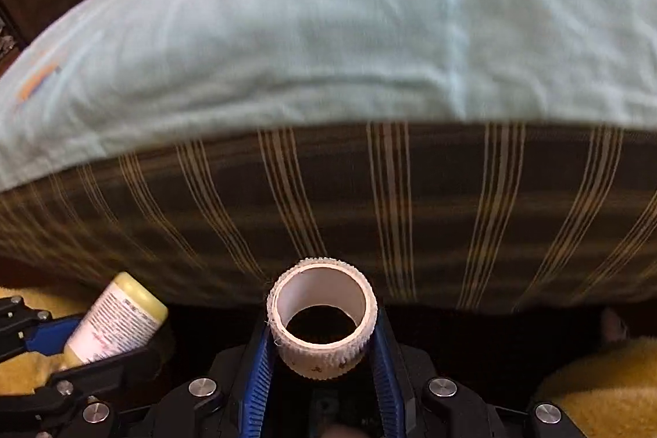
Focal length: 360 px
The tape roll at (334, 282) has a width of 32 millimetres.
